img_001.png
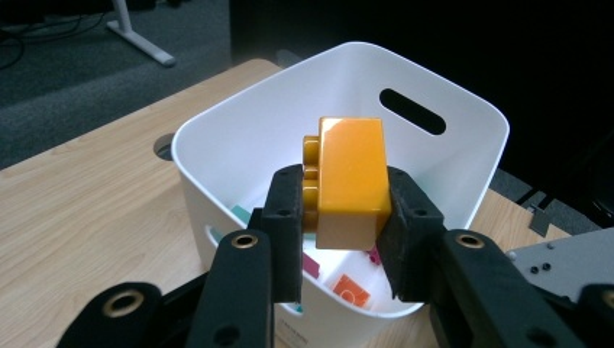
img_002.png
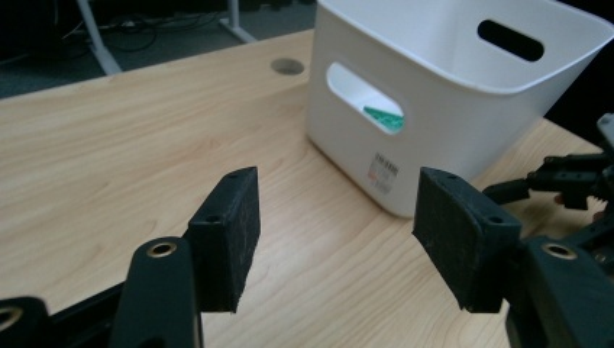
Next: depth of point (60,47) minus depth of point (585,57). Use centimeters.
About 104.3 centimeters further away.
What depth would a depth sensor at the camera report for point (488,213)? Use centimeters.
It's roughly 7.3 centimeters from the lens.
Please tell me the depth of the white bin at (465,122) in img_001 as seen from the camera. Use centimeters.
The white bin at (465,122) in img_001 sits about 31.7 centimeters away.
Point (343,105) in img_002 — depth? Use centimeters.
I'd estimate 27.0 centimeters.
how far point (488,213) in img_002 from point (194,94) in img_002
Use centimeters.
About 38.0 centimeters, straight-line.
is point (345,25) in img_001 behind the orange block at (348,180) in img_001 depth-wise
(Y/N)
Y
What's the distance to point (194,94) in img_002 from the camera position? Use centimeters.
Somewhere near 38.9 centimeters.
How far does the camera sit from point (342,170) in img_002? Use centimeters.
Somewhere near 33.3 centimeters.
